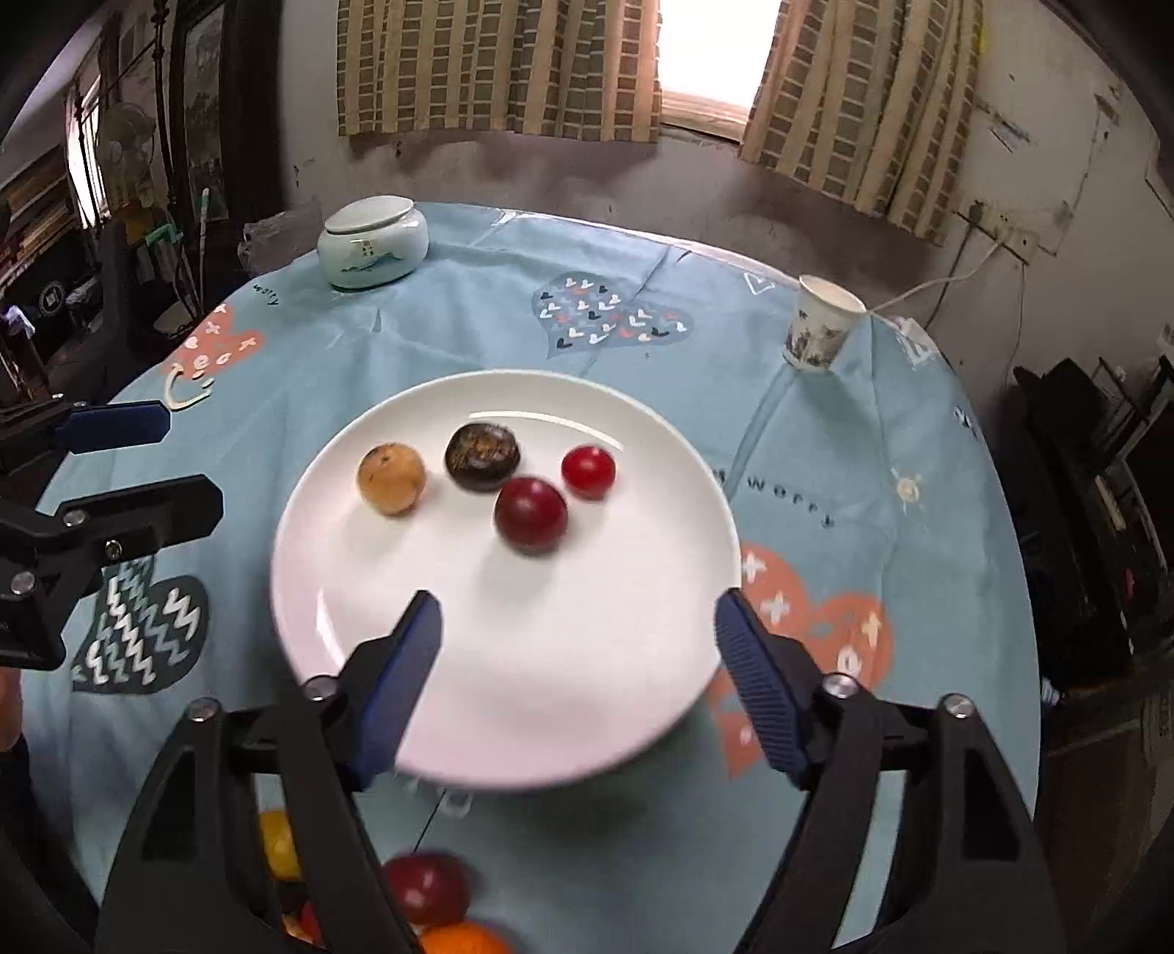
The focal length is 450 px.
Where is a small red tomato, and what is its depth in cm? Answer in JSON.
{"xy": [588, 468], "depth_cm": 26.1}
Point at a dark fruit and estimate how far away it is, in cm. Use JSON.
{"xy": [483, 455], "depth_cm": 26.2}
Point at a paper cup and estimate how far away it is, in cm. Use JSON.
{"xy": [829, 310], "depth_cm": 34.6}
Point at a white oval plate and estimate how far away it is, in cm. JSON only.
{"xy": [572, 654], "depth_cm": 21.7}
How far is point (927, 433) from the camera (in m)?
0.345
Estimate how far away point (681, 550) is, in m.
0.250
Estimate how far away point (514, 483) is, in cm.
24.0
